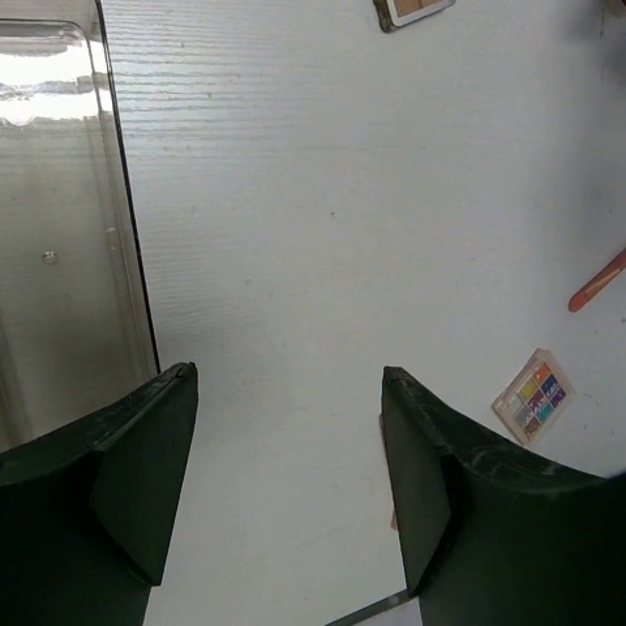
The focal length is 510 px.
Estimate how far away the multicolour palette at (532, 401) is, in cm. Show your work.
Physical span ≈ 7.3 cm
Endpoints: (510, 429), (559, 368)
Span in the image = √((559 - 510)² + (429 - 368)²) = 78 px
Distance from the camera = focal length · physical span / span in the image = 510 · 7.3 / 78 = 47.7 cm
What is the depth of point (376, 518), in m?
0.420
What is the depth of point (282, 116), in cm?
29.9
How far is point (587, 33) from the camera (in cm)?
38.4
